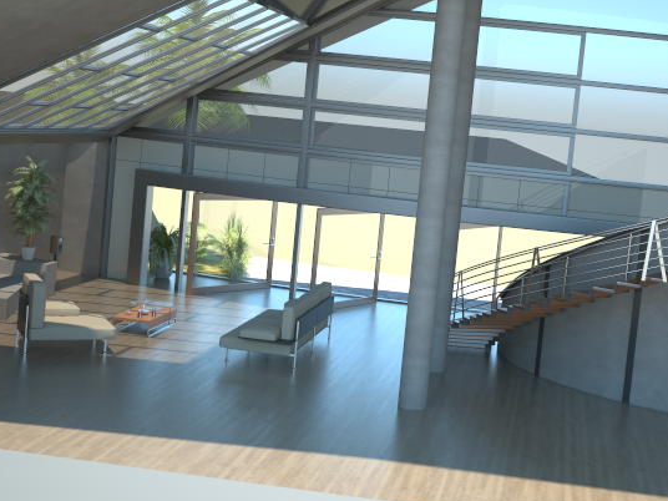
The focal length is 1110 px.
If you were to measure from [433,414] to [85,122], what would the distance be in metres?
9.33

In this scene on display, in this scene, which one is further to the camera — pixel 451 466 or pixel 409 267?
pixel 409 267

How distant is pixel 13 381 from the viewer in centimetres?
1444

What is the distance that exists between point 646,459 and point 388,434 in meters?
3.11

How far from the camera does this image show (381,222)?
22347 mm

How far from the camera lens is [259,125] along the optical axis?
2134 centimetres

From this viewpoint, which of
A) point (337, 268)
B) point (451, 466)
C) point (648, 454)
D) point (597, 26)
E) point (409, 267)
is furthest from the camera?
point (409, 267)

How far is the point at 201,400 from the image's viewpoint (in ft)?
46.6

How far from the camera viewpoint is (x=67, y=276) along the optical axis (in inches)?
893

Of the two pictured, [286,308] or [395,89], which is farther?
[395,89]

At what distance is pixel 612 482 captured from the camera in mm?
12079

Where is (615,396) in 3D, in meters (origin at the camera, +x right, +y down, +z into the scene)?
(4.08, 2.14, 15.84)

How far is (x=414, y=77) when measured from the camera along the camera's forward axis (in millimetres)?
20399

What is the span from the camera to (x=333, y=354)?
17.5 metres

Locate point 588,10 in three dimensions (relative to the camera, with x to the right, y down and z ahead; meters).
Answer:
(4.64, -4.38, 19.71)

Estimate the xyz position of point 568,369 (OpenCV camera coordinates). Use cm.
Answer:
(353, 180, 1645)

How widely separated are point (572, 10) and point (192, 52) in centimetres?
700

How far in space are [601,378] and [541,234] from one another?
2500 centimetres

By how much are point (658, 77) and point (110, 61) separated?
979 centimetres

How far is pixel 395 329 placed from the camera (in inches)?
783

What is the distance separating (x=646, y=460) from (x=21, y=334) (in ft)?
28.8

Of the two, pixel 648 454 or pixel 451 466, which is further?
pixel 648 454

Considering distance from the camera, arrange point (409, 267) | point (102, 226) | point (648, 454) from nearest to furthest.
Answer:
point (648, 454) < point (102, 226) < point (409, 267)
